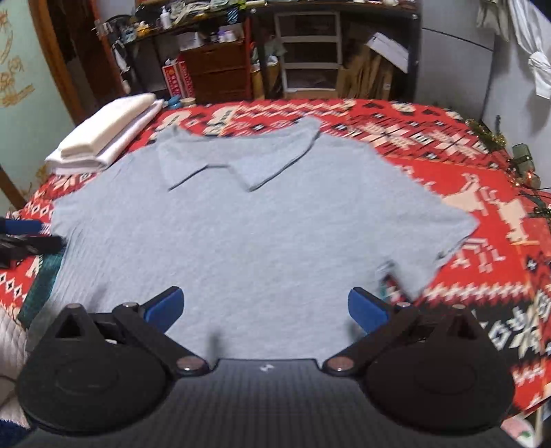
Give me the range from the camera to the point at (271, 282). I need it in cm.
22.3 cm
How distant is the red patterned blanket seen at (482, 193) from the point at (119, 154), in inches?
24.8 in
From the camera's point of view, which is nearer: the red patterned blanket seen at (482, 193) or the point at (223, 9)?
the red patterned blanket seen at (482, 193)
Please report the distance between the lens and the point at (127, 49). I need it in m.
1.506 m
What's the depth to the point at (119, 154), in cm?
44.0 cm
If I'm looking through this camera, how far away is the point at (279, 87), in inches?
67.9 in
